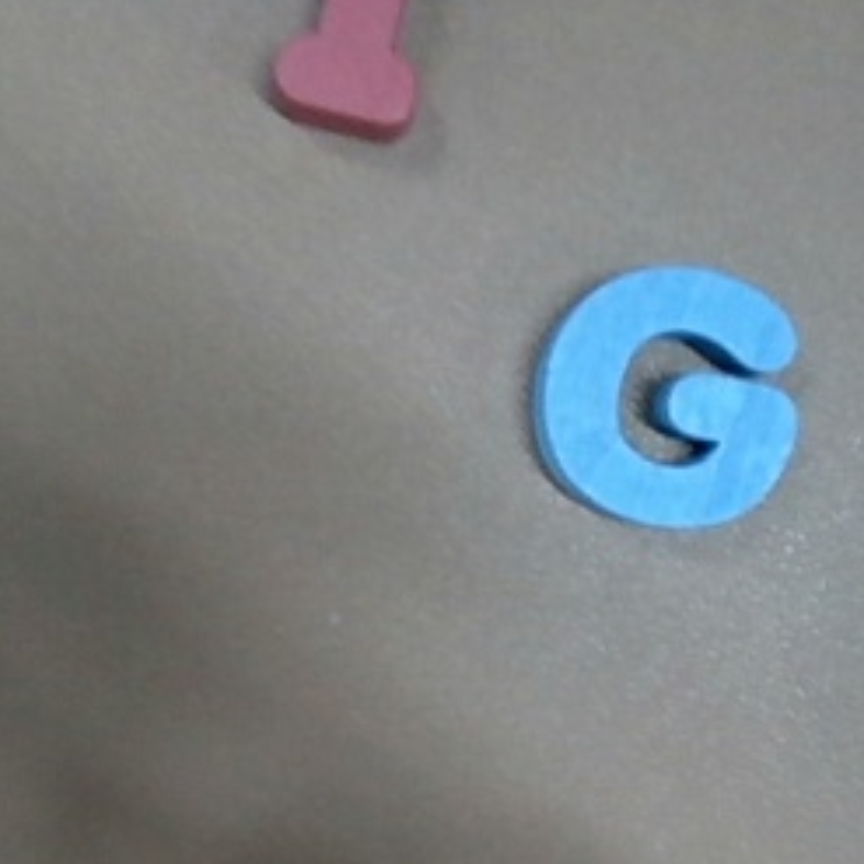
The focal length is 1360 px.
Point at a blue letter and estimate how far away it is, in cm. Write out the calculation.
Position in the image: (743, 425)
Opposite edges: (668, 267), (668, 526)
Apparent size = 526 − 267 = 259 px
Actual size ≈ 3.1 cm
Distance from the camera = focal length × actual size ÷ apparent size = 1360 × 3.1 ÷ 259 = 16.3 cm
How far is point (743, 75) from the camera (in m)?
0.17
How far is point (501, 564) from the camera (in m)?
0.17
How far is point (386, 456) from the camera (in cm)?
16.6
